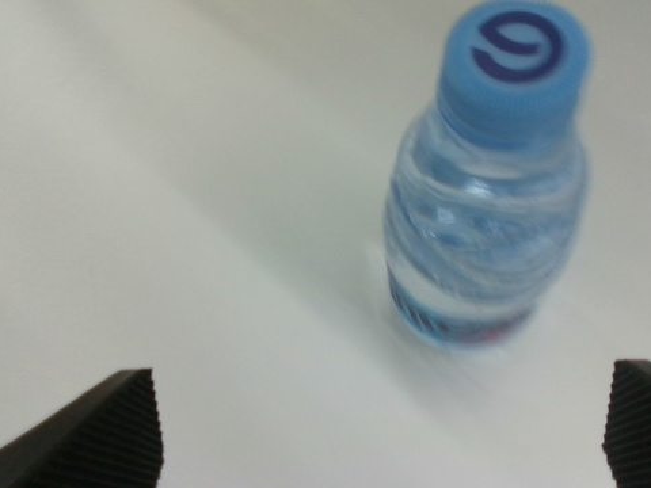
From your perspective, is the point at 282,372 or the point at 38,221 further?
the point at 38,221

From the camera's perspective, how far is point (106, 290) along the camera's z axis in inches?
11.40

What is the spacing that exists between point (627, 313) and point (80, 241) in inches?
9.88

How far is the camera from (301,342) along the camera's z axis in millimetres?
268

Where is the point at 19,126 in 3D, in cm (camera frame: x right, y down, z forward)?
(-15.8, -6.1, 33.2)

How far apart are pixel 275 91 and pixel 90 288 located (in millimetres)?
133

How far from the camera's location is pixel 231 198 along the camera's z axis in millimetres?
301

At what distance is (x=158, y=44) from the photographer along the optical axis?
34.5cm

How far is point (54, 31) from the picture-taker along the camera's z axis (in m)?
0.355

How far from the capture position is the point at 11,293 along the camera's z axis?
0.969 feet

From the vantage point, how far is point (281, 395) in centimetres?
26.1

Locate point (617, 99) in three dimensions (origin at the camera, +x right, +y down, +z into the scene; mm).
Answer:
(148, -73, 303)

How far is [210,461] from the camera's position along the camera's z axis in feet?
0.838

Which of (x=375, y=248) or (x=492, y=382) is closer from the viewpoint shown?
(x=492, y=382)

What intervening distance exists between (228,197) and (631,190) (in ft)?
0.628

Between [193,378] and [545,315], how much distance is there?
0.507 feet

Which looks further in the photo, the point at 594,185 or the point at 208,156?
the point at 208,156

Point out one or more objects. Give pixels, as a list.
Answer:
- bottle (491, 190)
